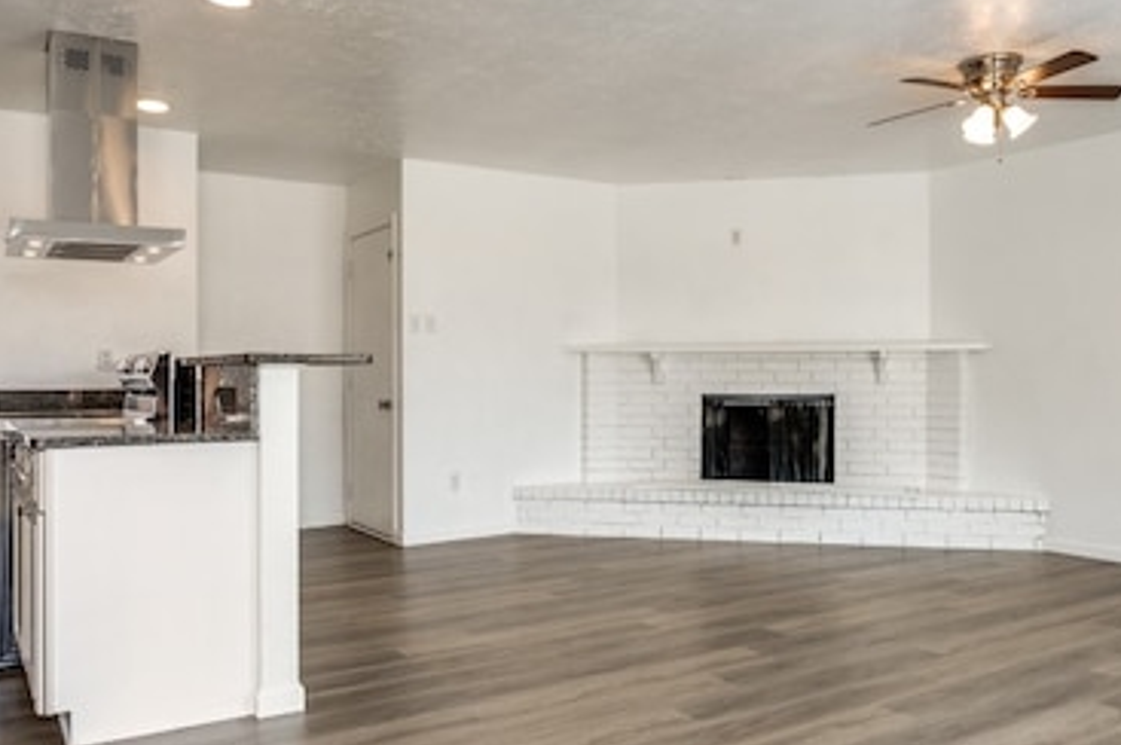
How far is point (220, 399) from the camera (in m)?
3.59
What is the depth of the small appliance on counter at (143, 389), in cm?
441.0
